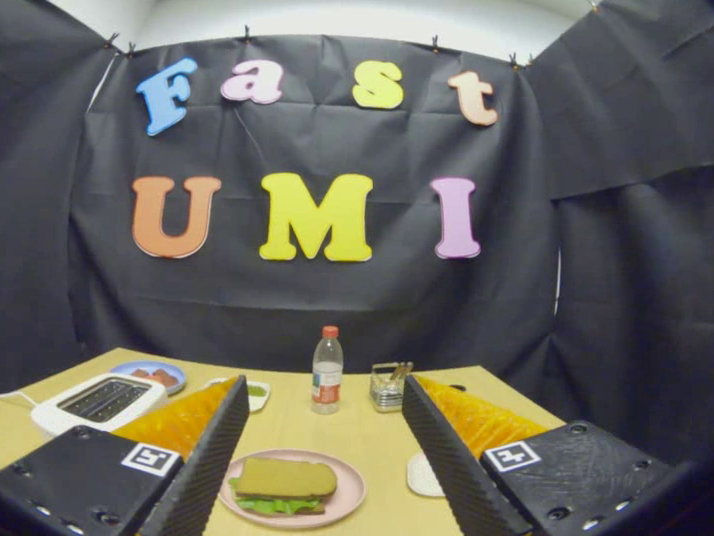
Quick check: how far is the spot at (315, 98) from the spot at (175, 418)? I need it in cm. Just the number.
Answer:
117.5
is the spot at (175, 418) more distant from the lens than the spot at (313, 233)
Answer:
no
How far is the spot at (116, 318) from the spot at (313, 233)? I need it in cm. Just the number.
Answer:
78.7
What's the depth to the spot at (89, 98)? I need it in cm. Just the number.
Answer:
72.4
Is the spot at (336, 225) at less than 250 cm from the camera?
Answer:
yes
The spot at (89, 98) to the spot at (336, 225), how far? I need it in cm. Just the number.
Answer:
116.2
